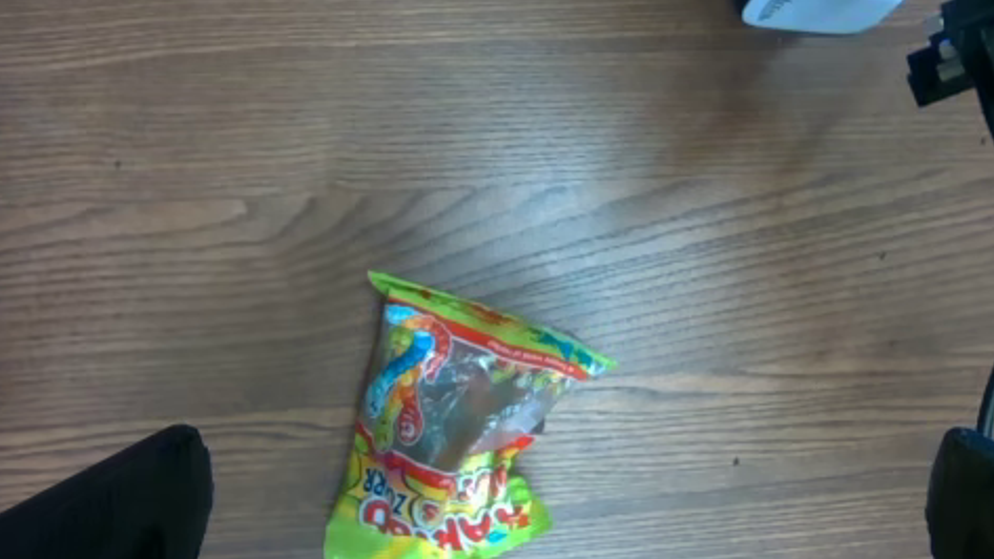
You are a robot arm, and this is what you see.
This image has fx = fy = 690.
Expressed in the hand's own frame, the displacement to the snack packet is 6.6 cm left, 22.9 cm down and 19.3 cm forward.
